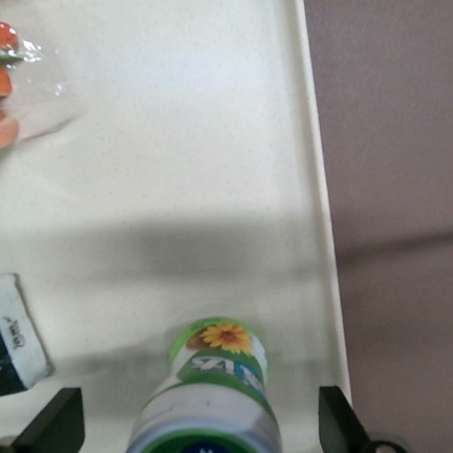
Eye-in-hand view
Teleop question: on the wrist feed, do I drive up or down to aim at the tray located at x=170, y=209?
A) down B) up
B) up

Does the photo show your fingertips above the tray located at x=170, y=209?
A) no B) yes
A) no

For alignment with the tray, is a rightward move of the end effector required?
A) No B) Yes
A) No

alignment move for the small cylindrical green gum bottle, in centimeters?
0.3 centimeters to the right; 0.0 centimeters down

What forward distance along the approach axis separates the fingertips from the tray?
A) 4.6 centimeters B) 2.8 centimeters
A) 4.6 centimeters

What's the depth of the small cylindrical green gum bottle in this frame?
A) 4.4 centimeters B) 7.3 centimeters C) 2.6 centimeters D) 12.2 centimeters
D) 12.2 centimeters

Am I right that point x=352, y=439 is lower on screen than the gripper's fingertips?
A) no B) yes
B) yes

